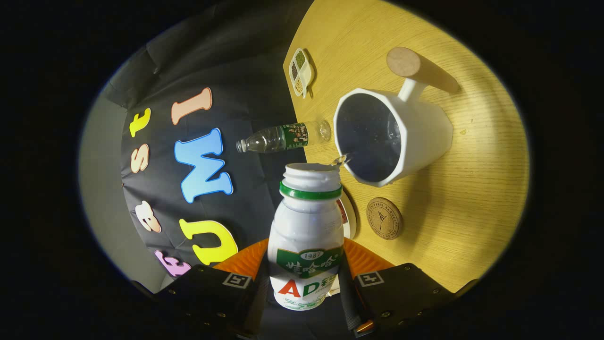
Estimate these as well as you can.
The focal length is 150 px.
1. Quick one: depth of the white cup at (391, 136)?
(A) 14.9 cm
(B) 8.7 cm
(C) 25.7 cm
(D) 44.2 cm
A
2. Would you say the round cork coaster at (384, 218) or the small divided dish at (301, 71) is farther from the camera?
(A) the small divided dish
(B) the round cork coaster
A
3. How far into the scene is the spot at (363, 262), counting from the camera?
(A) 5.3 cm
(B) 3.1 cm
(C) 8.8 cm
C
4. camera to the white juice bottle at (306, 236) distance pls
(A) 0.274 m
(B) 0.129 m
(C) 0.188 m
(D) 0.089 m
D
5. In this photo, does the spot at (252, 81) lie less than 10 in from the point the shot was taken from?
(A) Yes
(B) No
B
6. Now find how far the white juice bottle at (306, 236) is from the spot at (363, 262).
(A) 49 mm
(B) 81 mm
A
